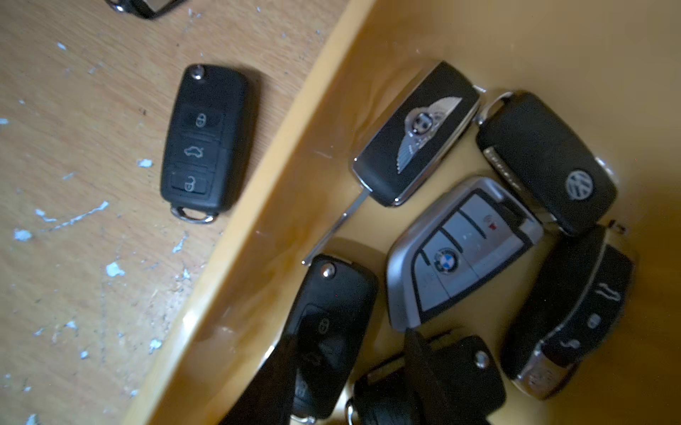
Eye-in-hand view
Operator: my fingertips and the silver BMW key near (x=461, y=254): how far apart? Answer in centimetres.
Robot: Distance is 6.1 cm.
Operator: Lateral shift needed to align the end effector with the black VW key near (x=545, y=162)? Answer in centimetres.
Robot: Looks like 8.7 cm to the right.
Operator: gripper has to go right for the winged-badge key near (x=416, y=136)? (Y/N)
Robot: Y
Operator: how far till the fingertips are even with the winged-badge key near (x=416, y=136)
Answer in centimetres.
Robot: The winged-badge key near (x=416, y=136): 4.3 cm.
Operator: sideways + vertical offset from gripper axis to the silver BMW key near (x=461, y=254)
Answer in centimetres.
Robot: In gripper coordinates, pointing the fingers straight at the silver BMW key near (x=461, y=254) calls for a shift of 5.0 cm to the right and 2.5 cm up.
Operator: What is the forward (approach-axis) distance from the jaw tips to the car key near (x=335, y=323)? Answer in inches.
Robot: The car key near (x=335, y=323) is 0.3 in ahead.
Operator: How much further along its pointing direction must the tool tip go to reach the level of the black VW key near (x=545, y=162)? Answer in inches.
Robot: About 1.6 in.
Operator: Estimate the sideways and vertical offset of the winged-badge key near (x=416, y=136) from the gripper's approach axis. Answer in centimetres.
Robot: It's 3.0 cm to the right and 6.9 cm up in the gripper's frame.
